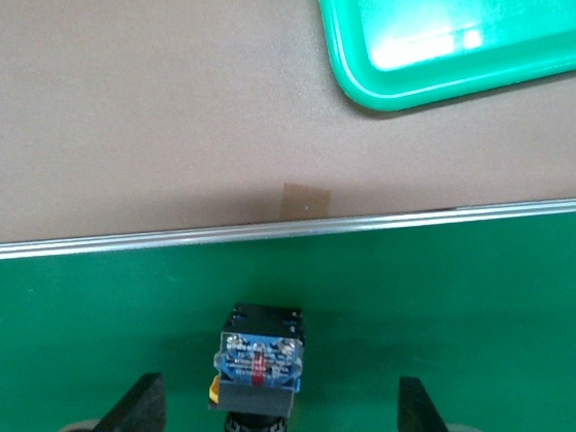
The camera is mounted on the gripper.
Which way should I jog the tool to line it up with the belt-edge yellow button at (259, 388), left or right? In the photo, the belt-edge yellow button at (259, 388) is found to the left of the gripper.
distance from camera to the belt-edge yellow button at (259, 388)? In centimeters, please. The depth of the belt-edge yellow button at (259, 388) is 15.8 cm.
